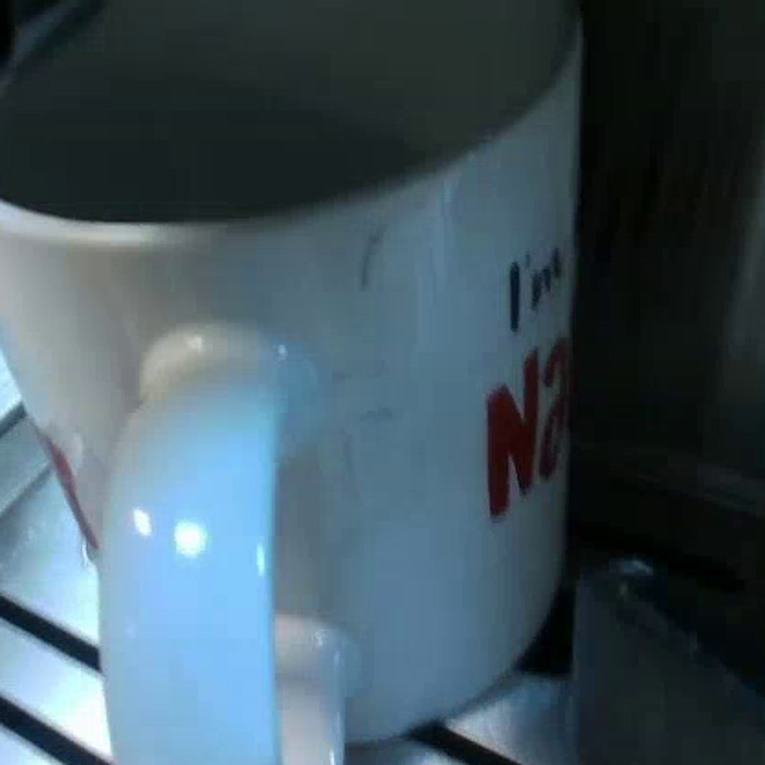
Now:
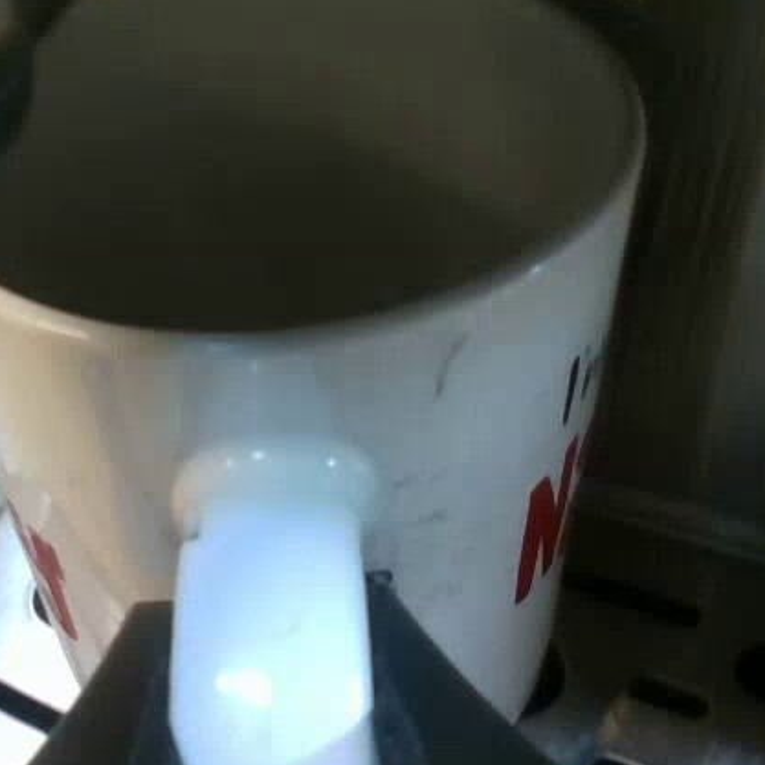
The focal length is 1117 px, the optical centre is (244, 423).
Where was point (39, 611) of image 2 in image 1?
[92, 557]
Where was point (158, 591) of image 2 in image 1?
hidden
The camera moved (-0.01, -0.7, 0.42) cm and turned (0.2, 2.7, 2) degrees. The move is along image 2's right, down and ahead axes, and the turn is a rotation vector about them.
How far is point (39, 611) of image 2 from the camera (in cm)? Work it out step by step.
Match in image 1: (92, 557)
Lens distortion: small
Without the rotation = (92, 557) rotated by (-0.2, -2.7, -2) degrees = (43, 568)
Parallax in y = 568 - 611 = -43 px
Pixels from centre = 568 - 423 = 145 px
Depth = (focal length × move down - pixels from centre × move ahead) / parallax = (1117 × (-0.7) - 145 × 0.42) / (-43) = (-781.9 - 60.9) / (-43) = -842.8 / (-43) = 19.6 cm
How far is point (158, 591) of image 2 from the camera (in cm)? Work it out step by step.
Match in image 1: hidden, so can't triangulate
Estimated depth ≈ 12.2 cm
